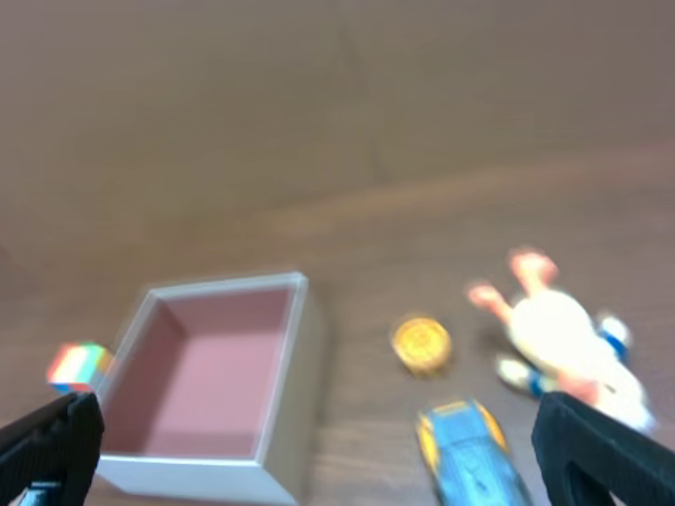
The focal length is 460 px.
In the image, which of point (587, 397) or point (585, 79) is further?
point (585, 79)

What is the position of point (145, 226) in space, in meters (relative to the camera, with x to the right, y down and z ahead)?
(-0.349, -0.047, 0.810)

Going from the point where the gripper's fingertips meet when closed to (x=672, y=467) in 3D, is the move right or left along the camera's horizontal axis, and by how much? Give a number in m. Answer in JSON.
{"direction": "right", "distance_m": 0.052}

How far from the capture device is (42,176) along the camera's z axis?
755 millimetres

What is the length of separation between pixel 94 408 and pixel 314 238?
1.818 ft

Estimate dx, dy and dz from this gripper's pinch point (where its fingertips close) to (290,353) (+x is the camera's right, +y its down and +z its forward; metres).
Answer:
(-0.036, 0.054, 0.308)

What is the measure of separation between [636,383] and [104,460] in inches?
16.80

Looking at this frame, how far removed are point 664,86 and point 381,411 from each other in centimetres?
48.4

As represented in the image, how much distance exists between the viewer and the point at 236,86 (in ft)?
1.965

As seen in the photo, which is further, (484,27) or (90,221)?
(90,221)

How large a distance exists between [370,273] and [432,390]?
0.572ft

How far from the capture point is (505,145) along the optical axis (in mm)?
614

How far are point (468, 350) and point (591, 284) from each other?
0.460 ft

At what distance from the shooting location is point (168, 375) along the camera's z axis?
20.52 inches

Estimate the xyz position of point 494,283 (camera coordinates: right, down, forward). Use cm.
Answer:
(16.8, 3.2, 50.0)

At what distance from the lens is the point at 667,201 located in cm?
51.2

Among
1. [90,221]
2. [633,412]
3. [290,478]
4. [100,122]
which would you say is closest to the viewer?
[633,412]

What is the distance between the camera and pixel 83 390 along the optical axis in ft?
1.688

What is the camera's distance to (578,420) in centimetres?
8.2

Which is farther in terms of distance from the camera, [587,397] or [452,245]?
[452,245]

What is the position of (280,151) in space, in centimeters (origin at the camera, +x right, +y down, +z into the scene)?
(-8.4, -14.9, 66.3)

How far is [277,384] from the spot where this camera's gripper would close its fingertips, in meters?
0.294

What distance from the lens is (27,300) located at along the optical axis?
0.755m

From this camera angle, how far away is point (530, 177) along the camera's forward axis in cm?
60.4

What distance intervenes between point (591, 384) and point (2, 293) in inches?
36.48

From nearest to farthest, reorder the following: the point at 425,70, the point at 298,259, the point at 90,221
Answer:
the point at 425,70
the point at 298,259
the point at 90,221

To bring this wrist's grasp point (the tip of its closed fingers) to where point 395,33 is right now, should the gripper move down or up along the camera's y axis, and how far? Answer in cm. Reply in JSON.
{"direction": "up", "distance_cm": 28.9}
